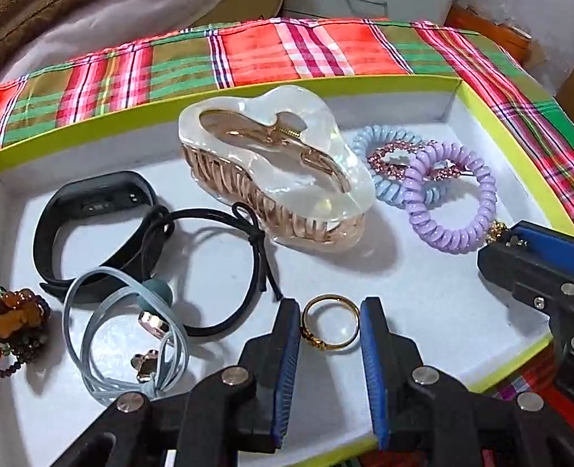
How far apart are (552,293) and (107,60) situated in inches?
11.72

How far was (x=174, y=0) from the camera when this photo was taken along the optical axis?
1.342 ft

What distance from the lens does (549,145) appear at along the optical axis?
0.674 feet

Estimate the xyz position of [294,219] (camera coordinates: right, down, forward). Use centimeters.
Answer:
(0.3, -0.5, 12.7)

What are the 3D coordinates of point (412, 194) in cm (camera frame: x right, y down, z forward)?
(5.6, -1.7, 14.8)

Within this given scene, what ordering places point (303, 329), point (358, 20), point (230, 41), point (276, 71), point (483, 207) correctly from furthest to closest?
point (358, 20) > point (230, 41) > point (276, 71) > point (483, 207) > point (303, 329)

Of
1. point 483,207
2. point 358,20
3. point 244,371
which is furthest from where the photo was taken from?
point 358,20

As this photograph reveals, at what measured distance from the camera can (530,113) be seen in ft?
0.732

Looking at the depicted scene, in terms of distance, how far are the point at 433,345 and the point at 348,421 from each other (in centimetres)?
4.7

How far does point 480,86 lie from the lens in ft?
0.749

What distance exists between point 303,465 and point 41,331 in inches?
4.32

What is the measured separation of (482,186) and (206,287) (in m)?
0.138

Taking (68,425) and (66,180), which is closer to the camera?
(68,425)

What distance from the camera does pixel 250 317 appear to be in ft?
0.429

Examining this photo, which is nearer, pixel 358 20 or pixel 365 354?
pixel 365 354

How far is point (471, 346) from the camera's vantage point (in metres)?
0.129

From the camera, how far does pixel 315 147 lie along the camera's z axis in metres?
0.135

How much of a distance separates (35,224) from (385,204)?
0.177 meters

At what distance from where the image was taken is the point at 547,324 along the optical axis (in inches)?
5.18

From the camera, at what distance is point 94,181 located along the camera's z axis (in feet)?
0.448

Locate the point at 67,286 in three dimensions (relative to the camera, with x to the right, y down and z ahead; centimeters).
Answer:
(-8.6, 2.1, 11.5)

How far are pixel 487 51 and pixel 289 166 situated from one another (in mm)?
291

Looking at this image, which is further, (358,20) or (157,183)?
(358,20)
